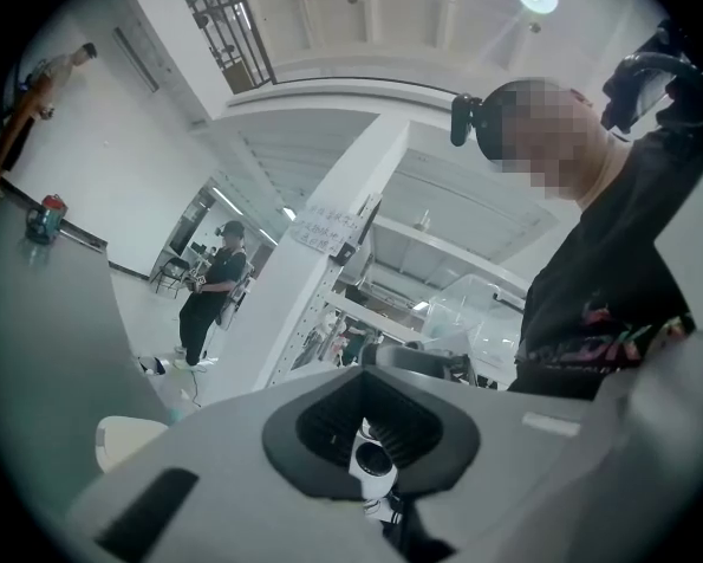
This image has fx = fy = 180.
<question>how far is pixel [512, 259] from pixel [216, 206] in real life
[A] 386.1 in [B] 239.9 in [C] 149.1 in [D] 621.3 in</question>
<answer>A</answer>
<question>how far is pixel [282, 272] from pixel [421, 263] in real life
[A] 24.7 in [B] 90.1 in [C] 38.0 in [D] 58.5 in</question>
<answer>C</answer>
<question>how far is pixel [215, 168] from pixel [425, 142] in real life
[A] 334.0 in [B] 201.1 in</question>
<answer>B</answer>
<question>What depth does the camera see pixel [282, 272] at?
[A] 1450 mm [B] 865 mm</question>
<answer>B</answer>
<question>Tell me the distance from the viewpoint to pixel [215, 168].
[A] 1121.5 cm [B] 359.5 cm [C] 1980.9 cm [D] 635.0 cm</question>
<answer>B</answer>
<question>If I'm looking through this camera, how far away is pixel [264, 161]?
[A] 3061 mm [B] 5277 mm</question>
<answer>A</answer>
